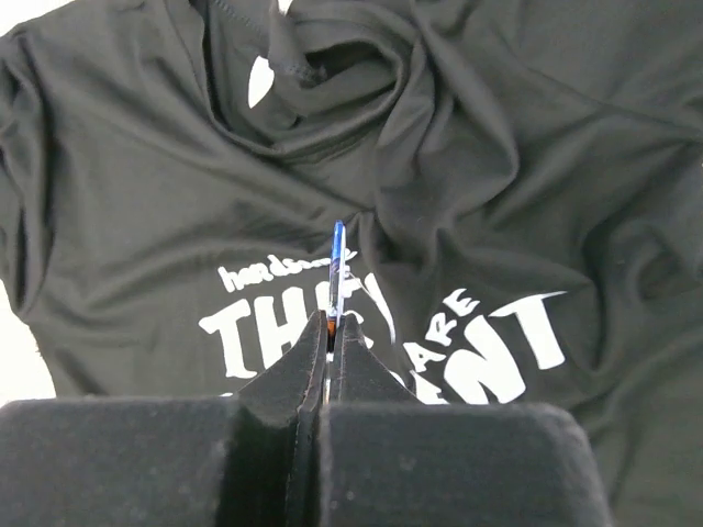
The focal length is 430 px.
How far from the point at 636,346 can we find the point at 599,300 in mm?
25

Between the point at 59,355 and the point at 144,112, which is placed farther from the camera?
the point at 59,355

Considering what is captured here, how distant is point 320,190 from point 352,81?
0.057 meters

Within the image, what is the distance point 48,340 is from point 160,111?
0.181 m

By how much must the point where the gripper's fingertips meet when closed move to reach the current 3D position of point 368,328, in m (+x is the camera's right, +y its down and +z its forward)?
(0.014, 0.014, 0.083)

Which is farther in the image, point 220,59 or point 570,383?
point 220,59

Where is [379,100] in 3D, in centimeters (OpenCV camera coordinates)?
(1.1, -7.5, 19.0)

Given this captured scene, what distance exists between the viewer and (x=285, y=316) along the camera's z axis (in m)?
0.247

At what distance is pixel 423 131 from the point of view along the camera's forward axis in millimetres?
189

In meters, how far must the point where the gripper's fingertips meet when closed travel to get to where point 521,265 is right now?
0.085

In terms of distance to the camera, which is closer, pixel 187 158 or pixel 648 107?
pixel 648 107

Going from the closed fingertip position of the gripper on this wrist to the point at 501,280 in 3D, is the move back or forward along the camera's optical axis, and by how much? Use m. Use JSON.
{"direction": "forward", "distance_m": 0.036}

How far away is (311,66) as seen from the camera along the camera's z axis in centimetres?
19.2

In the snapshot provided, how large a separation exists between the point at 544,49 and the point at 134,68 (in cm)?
21.9

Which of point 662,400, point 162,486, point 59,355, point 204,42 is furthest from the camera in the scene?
point 59,355

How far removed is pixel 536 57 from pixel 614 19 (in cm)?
3.2

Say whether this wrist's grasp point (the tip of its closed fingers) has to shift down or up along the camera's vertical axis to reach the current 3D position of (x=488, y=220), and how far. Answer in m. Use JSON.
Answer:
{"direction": "up", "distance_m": 0.041}

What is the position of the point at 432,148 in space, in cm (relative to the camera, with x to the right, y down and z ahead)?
(3.4, -5.3, 18.9)

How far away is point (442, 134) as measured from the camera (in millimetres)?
189

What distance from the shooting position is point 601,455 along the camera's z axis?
0.673ft

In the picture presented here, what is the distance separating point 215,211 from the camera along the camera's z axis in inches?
9.80

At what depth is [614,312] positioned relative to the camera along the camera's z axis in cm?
17.2

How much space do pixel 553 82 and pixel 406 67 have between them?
64 millimetres

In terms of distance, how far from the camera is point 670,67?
0.555 ft

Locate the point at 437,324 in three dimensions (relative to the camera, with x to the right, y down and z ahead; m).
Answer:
(0.037, 0.024, 0.189)

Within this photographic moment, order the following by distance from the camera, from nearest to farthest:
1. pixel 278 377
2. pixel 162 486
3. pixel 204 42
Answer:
pixel 162 486 < pixel 278 377 < pixel 204 42

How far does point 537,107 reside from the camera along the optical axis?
18.8 centimetres
